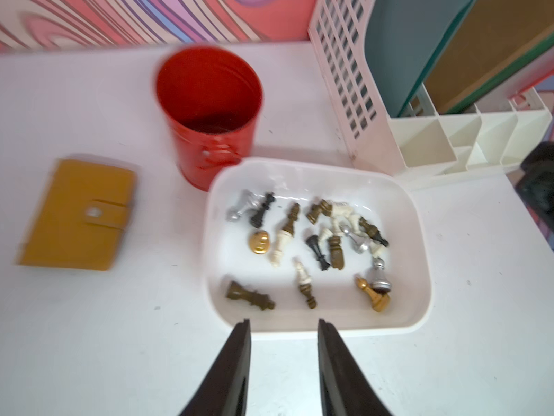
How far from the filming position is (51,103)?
0.944 ft

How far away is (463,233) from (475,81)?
208mm

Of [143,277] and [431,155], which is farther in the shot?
[431,155]

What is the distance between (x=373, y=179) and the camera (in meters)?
0.286

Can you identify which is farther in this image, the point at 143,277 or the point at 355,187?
the point at 355,187

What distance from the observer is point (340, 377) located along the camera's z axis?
0.067 metres

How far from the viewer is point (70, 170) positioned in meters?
0.253

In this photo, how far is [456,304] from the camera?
0.323 metres

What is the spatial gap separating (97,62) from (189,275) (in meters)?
0.301

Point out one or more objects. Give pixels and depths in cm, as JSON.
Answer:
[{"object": "white bench", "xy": [128, 341], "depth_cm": 23.1}, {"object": "shallow white plastic storage box", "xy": [403, 201], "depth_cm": 28.9}]

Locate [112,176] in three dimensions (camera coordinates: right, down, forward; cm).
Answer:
(-18.3, -3.2, 26.1)

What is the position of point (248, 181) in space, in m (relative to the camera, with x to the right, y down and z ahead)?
(-0.032, -0.029, 0.266)

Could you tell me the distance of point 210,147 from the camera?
0.210 m

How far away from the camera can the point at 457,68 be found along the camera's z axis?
0.302 meters

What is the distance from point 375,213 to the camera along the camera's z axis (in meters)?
0.320

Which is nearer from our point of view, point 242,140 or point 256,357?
point 242,140

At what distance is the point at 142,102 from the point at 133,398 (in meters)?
0.317

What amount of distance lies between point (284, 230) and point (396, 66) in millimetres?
231
